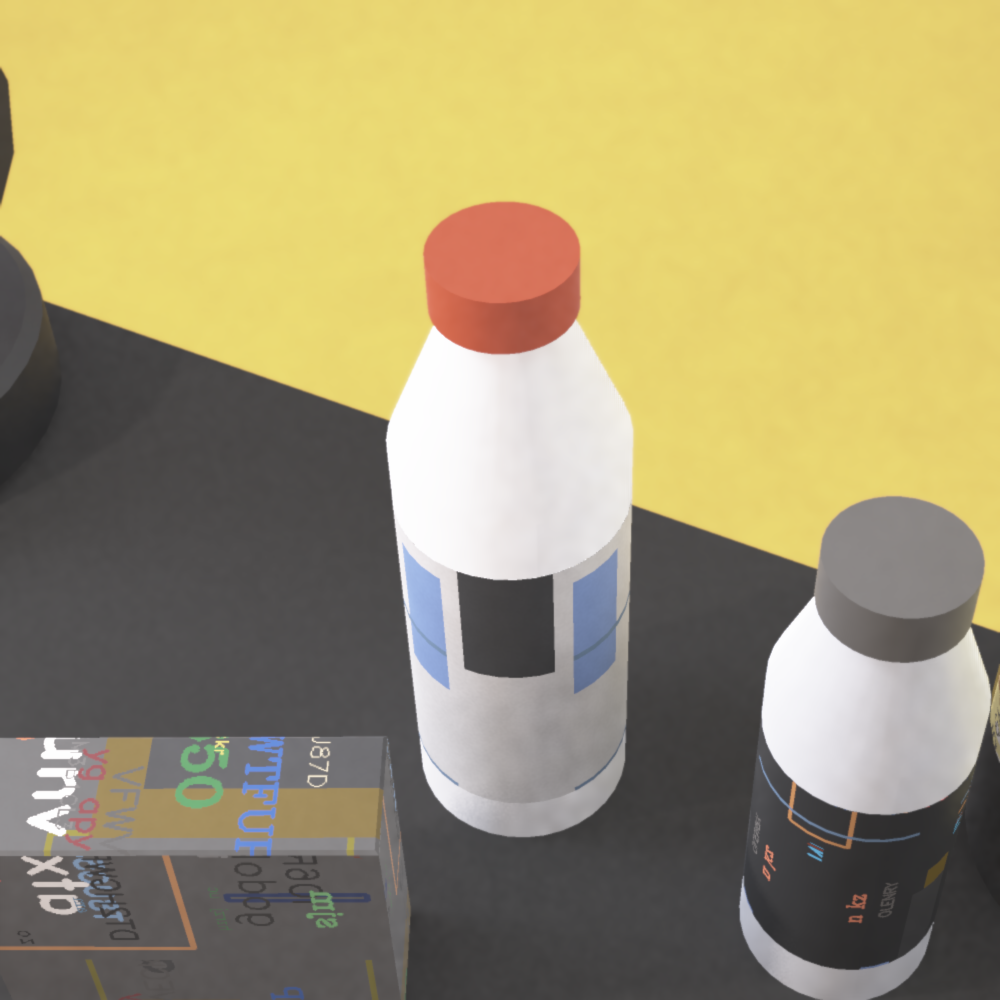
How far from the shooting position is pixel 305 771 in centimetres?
38.7

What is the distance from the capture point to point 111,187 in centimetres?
186.0

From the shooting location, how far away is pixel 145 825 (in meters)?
0.38

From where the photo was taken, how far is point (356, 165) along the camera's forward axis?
6.136ft

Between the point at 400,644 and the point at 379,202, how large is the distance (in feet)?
4.50

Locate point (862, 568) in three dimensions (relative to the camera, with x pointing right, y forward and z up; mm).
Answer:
(67, 344, -13)

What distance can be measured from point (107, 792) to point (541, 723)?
0.10 m

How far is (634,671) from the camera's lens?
1.614 feet

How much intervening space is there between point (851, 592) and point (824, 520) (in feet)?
3.95

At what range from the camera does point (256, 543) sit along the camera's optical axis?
0.53 meters

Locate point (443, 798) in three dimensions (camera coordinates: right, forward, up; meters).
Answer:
(-0.014, 0.463, -0.074)

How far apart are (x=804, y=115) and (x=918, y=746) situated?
5.319 feet

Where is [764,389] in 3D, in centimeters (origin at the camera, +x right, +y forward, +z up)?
(23.1, 163.3, 9.7)

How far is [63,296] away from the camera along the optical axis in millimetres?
1750

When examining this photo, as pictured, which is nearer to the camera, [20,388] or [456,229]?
[456,229]

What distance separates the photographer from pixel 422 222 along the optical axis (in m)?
1.81

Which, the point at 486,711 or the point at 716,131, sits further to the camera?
the point at 716,131

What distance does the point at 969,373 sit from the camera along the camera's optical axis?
64.49 inches

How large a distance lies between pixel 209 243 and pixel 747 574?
1355 mm

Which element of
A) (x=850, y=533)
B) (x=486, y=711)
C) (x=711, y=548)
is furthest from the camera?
(x=711, y=548)

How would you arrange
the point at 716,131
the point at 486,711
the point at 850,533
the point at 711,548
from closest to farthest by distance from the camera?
the point at 850,533 → the point at 486,711 → the point at 711,548 → the point at 716,131

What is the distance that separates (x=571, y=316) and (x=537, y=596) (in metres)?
0.07

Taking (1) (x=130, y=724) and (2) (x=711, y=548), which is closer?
(1) (x=130, y=724)
